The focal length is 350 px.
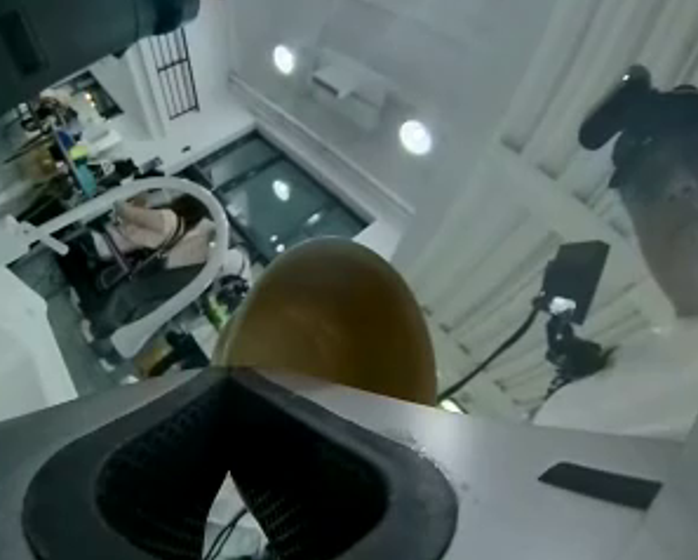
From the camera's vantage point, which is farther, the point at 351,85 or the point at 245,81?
the point at 245,81

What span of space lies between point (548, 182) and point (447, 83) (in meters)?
2.441

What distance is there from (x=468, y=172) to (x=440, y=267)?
0.886 meters

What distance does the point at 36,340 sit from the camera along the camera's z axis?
449 millimetres

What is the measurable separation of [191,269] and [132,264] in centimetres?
28.3

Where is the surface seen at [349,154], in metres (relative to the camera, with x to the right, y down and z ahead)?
(0.067, -1.932, 5.474)

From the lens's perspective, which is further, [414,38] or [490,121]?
[414,38]

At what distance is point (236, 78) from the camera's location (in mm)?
5996

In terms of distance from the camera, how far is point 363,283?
0.165m

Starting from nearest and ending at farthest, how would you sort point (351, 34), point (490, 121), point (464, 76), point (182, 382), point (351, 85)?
point (182, 382)
point (490, 121)
point (464, 76)
point (351, 34)
point (351, 85)

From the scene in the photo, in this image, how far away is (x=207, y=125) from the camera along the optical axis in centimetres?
600.1

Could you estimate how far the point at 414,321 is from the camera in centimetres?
17.3

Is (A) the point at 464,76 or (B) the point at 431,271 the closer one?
(B) the point at 431,271

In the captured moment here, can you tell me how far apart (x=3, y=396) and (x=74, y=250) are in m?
1.231

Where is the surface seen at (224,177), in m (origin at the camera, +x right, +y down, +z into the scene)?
(-2.168, -1.810, 5.948)

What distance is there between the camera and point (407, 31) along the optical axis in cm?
354.6

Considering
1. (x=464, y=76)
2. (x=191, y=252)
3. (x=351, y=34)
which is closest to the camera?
(x=191, y=252)

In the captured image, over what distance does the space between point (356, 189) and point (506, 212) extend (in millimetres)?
3734

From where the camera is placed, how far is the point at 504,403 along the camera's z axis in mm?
3233

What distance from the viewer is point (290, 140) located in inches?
239.62

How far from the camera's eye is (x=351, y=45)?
4163 mm

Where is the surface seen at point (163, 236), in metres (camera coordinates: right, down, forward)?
(-0.836, -0.177, 1.479)

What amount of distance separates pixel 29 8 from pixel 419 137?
4634mm
